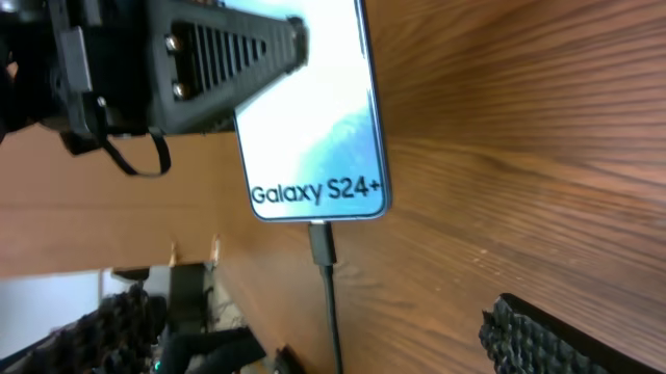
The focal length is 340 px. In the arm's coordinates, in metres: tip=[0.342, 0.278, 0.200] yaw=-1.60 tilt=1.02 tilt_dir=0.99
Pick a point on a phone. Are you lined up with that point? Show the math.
Phone: at (308, 124)
Going straight down, the gripper lands at: (591, 247)
Error right in the picture: about -0.046 m
Error up in the picture: about 0.063 m
Picture right, in the arm's axes = (cos(yaw), sin(yaw)) = (cos(-1.60), sin(-1.60)) = (-0.029, -1.000)
Picture up, in the arm's axes = (-sin(yaw), cos(yaw)) = (1.000, -0.029)
Move = error right * picture right + error up * picture up = -0.046 * (-0.029, -1.000) + 0.063 * (1.000, -0.029) = (0.064, 0.044) m
Target = tip + move = (0.342, 0.278) + (0.064, 0.044) = (0.406, 0.322) m
Distance to move = sqrt(0.064^2 + 0.044^2) = 0.078 m
Lined up (within 0.02 m)? 0.078 >= 0.02, so no
